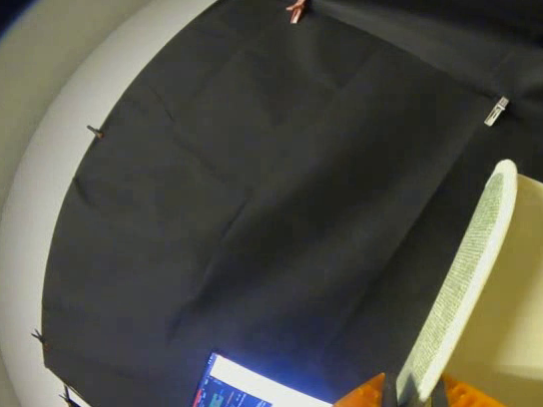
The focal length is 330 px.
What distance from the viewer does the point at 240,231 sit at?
81.0cm

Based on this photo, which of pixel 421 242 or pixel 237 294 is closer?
pixel 421 242

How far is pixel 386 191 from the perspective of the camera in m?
0.739

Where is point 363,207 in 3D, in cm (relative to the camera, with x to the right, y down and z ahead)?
(21.5, 1.1, 74.6)

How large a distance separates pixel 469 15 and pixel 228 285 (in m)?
0.985

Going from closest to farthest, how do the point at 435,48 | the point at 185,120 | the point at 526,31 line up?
the point at 526,31
the point at 435,48
the point at 185,120

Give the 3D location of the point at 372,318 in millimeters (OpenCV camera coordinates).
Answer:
(222, 309, 693)

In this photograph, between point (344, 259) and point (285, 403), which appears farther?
point (344, 259)

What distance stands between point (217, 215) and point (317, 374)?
20.13 inches

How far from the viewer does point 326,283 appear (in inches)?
28.57

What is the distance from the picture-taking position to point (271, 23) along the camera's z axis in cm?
92.6

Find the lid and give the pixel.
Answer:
(464, 279)

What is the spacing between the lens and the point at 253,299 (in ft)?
2.548

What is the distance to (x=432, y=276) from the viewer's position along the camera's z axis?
66.9cm

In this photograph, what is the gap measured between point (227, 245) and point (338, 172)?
34.1cm

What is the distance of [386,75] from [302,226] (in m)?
0.515

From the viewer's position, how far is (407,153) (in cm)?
74.3

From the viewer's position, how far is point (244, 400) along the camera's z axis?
1.976 ft
